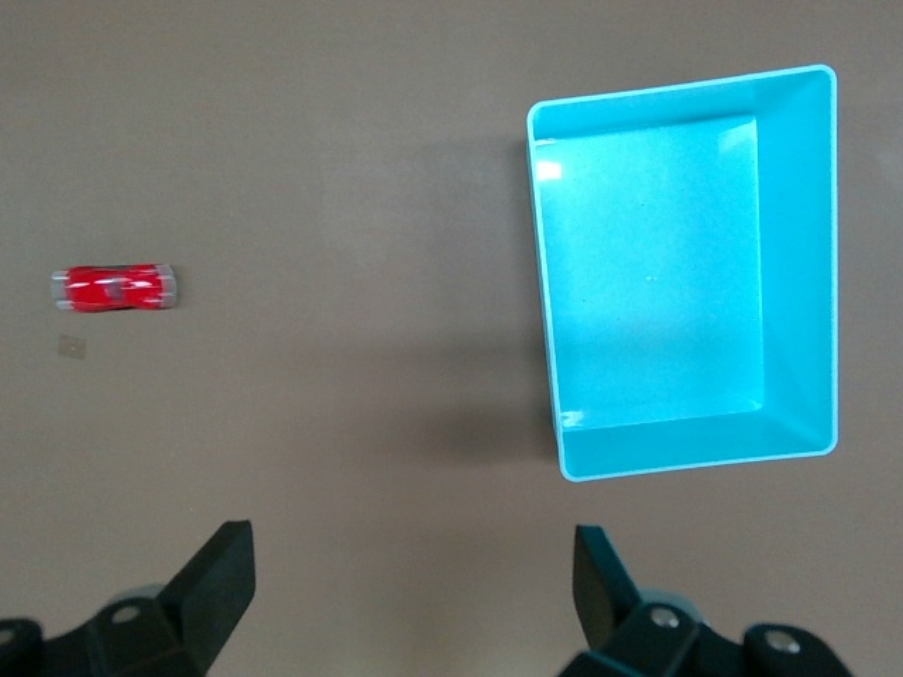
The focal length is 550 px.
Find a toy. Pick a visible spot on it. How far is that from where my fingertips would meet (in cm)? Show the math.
Where the fingertips would meet: at (419, 539), depth ≈ 16.4 cm
Toy: at (117, 288), depth ≈ 52.3 cm
Forward = object depth − fingertip depth = 52.3 − 16.4 = 35.9 cm
Right of the fingertips ≈ -31.5 cm
Down from the fingertips ≈ -11.0 cm
Straight-line distance = √(forward² + right² + down²) = √(35.9² + (-31.5)² + (-11.0)²) = 49.0 cm
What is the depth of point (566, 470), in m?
0.494
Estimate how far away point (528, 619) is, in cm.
61.6
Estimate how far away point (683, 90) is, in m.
0.431
